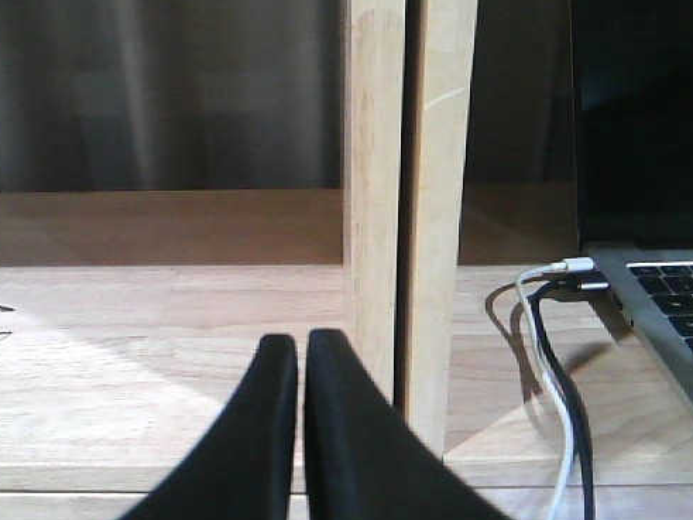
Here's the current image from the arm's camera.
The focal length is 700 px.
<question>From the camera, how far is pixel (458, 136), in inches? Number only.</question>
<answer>9.9</answer>
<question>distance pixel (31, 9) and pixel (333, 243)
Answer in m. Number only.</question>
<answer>0.338</answer>
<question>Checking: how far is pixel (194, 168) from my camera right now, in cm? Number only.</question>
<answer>65.7</answer>
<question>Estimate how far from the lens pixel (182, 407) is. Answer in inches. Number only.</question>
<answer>13.8</answer>
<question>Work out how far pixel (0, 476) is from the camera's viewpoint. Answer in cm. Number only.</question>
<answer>32.1</answer>
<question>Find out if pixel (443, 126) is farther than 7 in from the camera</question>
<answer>yep</answer>
